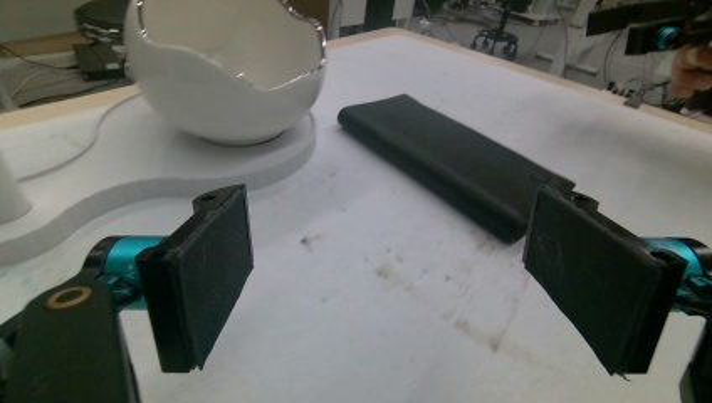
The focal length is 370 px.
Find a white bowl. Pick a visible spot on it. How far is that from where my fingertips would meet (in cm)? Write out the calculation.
Where the fingertips would meet: pixel (387, 225), depth: about 11.4 cm
White bowl: pixel (209, 62), depth: about 20.9 cm
Ahead = object depth - fingertip depth = 20.9 - 11.4 = 9.5 cm
Right of the fingertips: about -9.4 cm
Down from the fingertips: about -8.7 cm
Total distance = sqrt(ahead^2 + right^2 + down^2) = sqrt(9.5^2 + (-9.4)^2 + (-8.7)^2) = 15.9 cm
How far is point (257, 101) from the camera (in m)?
0.232
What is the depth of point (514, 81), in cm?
52.3
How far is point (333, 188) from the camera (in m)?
0.272
